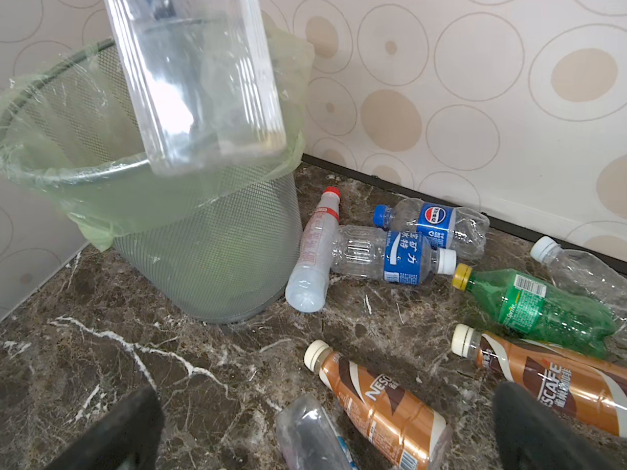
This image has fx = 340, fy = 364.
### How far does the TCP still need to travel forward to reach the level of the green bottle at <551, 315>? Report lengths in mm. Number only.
215

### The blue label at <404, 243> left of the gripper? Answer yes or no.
No

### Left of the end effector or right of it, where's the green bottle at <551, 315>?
right

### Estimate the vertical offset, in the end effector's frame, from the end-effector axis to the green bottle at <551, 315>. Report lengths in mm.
176 down

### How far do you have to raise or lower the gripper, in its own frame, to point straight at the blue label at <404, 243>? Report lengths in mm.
148 down

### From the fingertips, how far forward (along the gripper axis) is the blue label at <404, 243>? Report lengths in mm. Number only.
307

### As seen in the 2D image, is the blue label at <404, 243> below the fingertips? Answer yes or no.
No

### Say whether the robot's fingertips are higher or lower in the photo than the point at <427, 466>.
Higher

